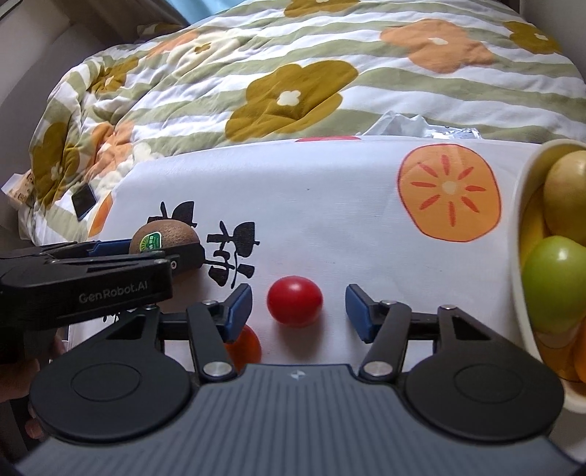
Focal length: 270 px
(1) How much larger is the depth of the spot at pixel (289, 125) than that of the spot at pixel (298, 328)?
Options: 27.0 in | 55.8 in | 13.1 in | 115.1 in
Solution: 13.1 in
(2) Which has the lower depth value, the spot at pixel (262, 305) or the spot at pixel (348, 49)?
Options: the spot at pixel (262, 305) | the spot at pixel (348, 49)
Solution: the spot at pixel (262, 305)
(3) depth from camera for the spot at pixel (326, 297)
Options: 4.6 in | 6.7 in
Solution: 6.7 in
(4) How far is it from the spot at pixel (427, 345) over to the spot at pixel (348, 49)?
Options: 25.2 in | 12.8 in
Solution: 25.2 in
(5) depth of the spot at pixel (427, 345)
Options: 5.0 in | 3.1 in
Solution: 5.0 in
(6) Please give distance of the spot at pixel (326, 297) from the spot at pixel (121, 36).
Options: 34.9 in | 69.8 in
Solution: 69.8 in
